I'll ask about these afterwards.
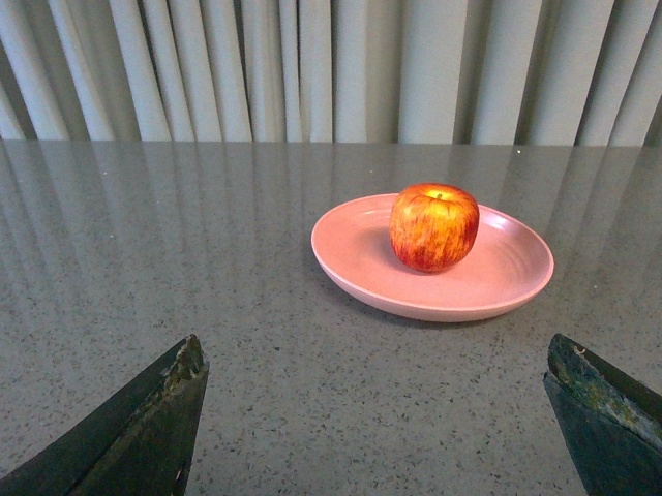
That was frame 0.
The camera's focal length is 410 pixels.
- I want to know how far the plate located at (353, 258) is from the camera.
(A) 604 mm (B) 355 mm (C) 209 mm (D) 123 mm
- (B) 355 mm
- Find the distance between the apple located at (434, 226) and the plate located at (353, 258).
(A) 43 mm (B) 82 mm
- (B) 82 mm
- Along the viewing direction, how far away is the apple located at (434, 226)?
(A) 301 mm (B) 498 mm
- (A) 301 mm
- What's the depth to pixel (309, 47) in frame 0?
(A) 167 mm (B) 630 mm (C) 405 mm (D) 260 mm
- (B) 630 mm
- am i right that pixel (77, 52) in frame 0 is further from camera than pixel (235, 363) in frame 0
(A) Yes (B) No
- (A) Yes
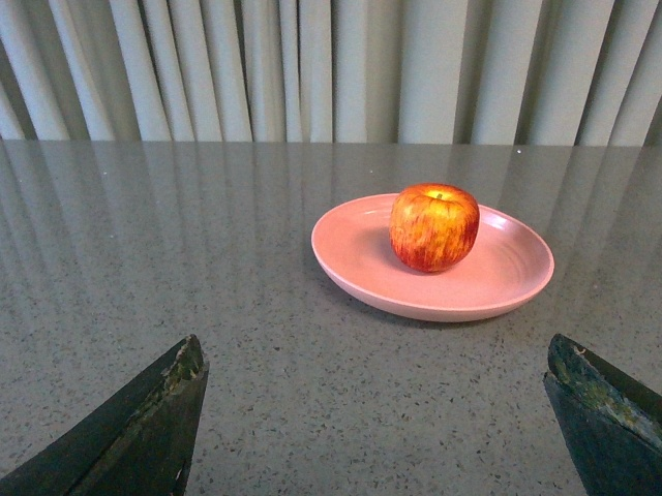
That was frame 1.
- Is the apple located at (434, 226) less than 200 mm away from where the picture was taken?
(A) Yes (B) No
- (B) No
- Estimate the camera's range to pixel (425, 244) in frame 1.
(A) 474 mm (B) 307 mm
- (B) 307 mm
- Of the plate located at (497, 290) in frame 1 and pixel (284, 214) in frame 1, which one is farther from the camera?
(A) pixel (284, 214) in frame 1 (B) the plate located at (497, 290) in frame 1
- (A) pixel (284, 214) in frame 1
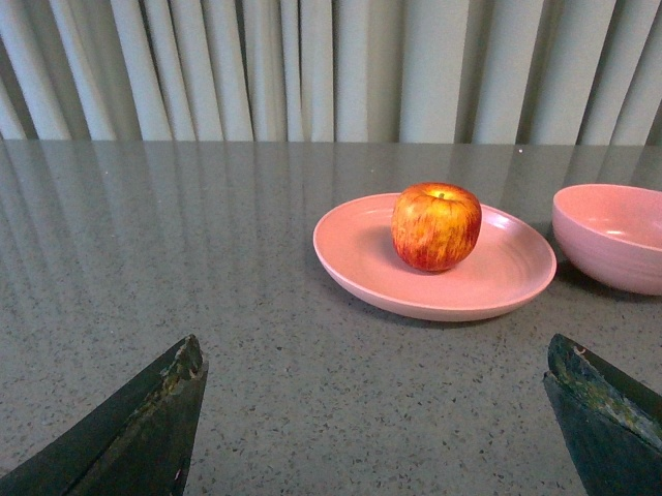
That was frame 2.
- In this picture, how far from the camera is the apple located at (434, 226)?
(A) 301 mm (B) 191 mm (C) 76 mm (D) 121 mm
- (A) 301 mm
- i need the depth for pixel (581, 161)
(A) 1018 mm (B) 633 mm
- (B) 633 mm
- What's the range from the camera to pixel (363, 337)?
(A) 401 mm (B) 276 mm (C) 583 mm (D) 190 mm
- (B) 276 mm
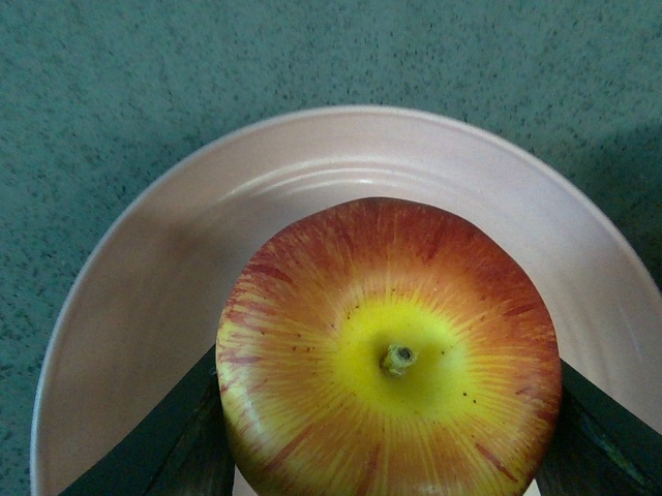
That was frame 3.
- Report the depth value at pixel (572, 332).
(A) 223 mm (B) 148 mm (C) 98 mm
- (B) 148 mm
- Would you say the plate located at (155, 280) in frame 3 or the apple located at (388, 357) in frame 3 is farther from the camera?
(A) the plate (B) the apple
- (A) the plate
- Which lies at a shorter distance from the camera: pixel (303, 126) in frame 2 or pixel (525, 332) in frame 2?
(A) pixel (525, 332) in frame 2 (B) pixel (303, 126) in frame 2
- (A) pixel (525, 332) in frame 2
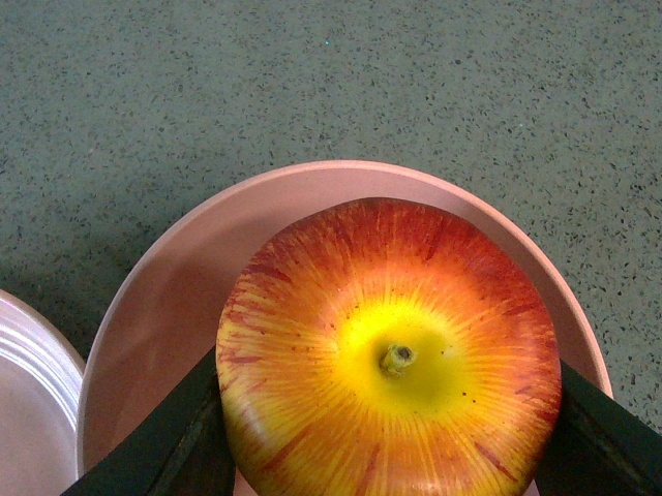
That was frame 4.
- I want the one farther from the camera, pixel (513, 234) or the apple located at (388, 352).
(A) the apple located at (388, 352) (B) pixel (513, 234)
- (B) pixel (513, 234)
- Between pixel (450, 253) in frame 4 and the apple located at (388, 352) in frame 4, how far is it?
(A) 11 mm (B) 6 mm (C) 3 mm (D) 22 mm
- (D) 22 mm
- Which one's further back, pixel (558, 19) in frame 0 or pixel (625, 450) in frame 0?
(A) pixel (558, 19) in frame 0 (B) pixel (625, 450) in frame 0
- (A) pixel (558, 19) in frame 0
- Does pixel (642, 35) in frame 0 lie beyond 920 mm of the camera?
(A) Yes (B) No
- (B) No
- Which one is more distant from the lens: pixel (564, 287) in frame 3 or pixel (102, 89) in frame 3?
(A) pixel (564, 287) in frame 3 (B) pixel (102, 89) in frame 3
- (B) pixel (102, 89) in frame 3
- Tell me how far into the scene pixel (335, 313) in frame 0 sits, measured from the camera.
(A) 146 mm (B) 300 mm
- (B) 300 mm
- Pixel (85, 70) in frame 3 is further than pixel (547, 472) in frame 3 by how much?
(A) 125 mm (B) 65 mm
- (A) 125 mm
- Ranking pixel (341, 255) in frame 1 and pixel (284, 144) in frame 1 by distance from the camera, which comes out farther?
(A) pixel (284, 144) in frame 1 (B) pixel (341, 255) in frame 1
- (A) pixel (284, 144) in frame 1
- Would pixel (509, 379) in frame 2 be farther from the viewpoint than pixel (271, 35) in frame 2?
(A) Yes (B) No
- (B) No
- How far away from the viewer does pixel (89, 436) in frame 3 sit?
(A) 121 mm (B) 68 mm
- (A) 121 mm
